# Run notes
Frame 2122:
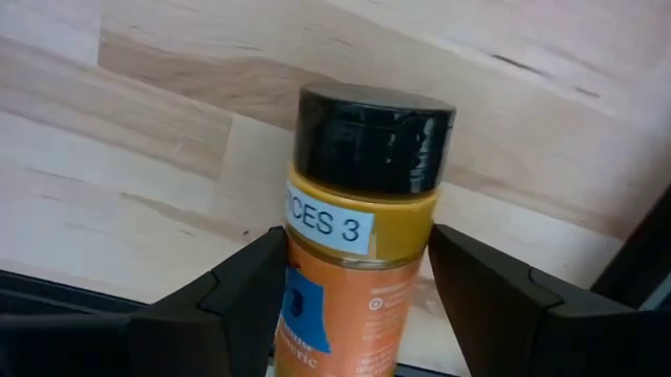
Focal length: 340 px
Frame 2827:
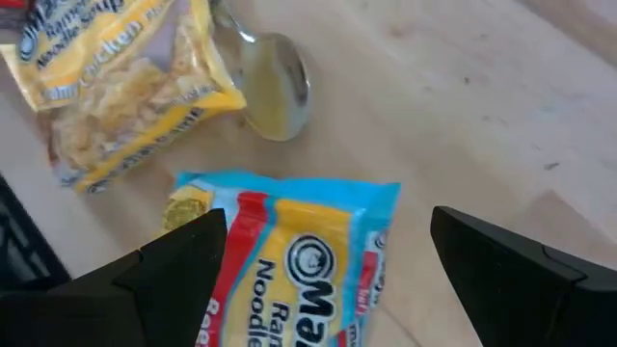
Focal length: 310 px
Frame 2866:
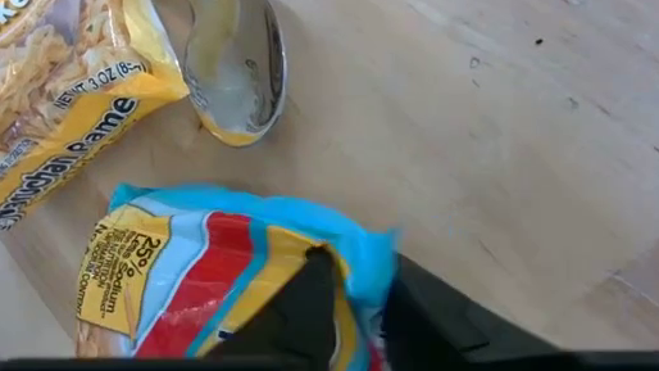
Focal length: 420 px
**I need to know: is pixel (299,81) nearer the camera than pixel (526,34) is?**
Nope

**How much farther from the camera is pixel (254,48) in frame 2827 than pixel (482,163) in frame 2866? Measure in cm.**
4.8 centimeters

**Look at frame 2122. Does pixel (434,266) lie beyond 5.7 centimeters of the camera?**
Yep

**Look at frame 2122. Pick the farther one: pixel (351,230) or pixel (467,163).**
Pixel (467,163)

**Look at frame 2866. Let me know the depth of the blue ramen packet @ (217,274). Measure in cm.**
About 11.4 centimeters

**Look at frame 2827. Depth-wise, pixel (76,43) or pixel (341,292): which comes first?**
Pixel (341,292)

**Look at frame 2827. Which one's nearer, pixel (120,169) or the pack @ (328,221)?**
The pack @ (328,221)

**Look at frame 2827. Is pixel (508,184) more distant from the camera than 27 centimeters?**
Nope

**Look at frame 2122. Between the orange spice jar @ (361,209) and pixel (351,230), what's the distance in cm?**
About 0.6 centimeters

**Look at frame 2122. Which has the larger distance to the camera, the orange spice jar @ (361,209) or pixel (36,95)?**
Pixel (36,95)

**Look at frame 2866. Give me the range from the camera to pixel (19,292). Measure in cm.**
About 21.5 centimeters

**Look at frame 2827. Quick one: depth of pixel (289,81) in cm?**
About 15.1 centimeters

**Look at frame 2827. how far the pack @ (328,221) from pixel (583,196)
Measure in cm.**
About 9.7 centimeters

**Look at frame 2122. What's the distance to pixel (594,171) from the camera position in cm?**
About 13.6 centimeters

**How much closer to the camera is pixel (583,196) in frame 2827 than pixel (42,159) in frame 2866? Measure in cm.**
2.4 centimeters

